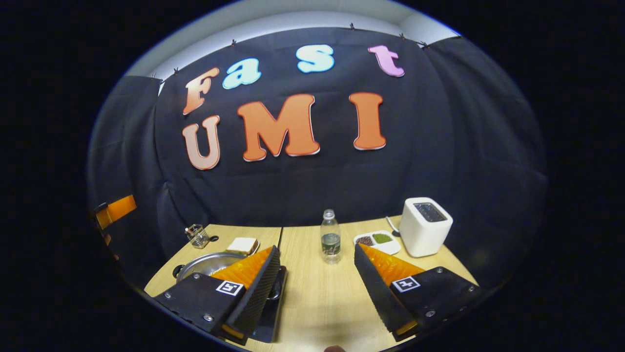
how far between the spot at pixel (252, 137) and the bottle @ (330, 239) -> 0.557 metres
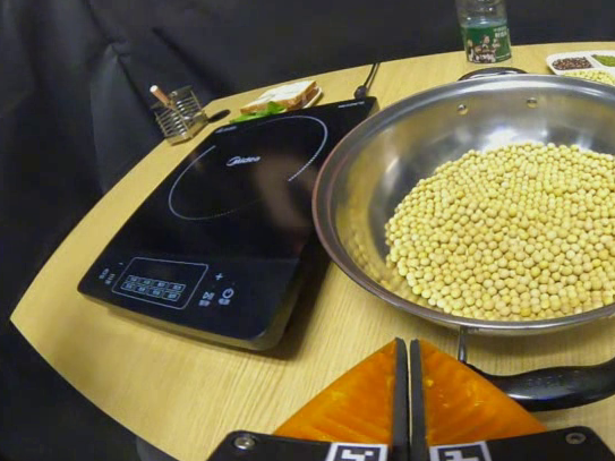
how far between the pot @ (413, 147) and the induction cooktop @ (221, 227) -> 0.168 metres
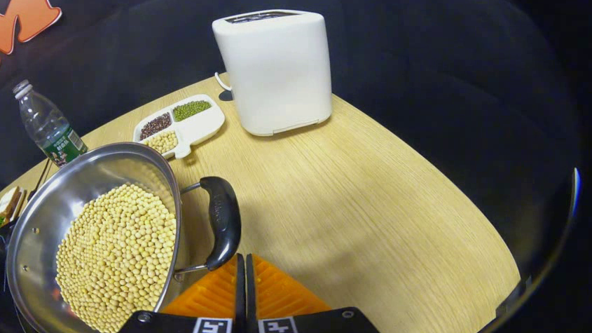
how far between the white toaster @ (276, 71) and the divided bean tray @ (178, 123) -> 0.198 metres
